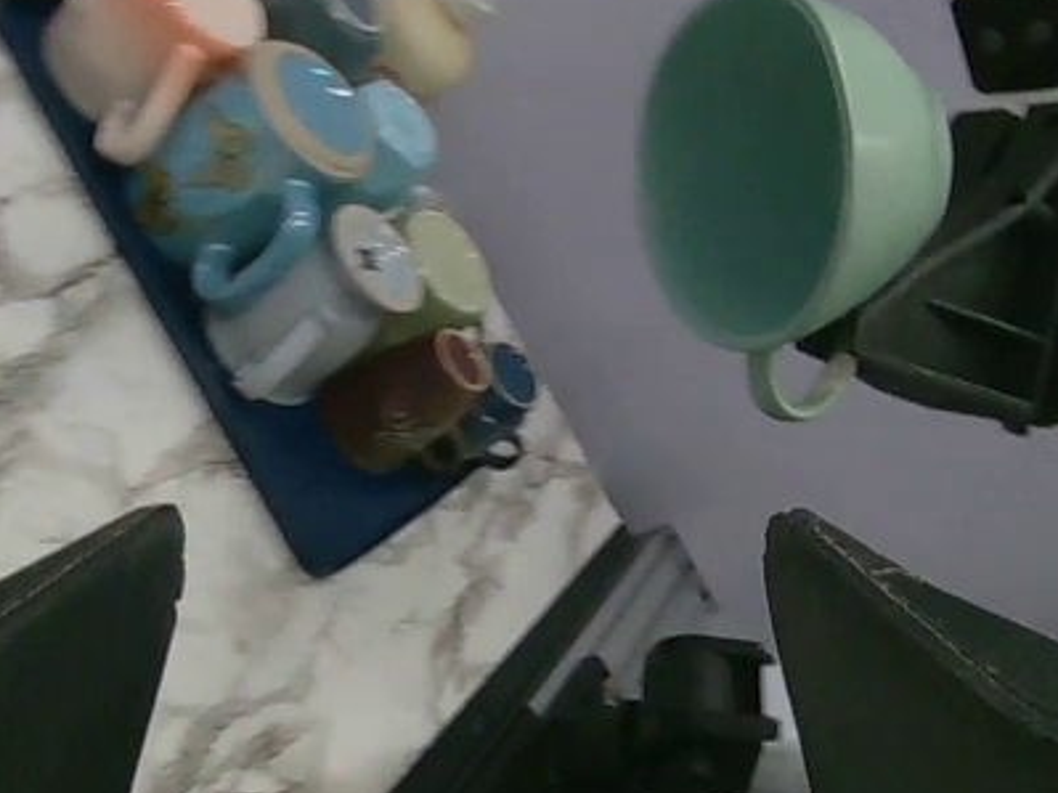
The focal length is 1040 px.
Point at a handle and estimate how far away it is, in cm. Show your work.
Position in the image: (131, 131)
Endpoints: (106, 155), (204, 58)
Size in the image = sqrt((204 - 106)^2 + (155 - 58)^2) = 138 px
Actual size: about 7.3 cm
Depth = focal length * actual size / size in the image = 1040 * 7.3 / 138 = 55.0 cm
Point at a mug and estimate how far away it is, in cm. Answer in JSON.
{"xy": [155, 27], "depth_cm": 53.3}
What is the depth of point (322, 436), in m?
0.615
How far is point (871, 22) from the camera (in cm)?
74.1
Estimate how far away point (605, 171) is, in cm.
85.0
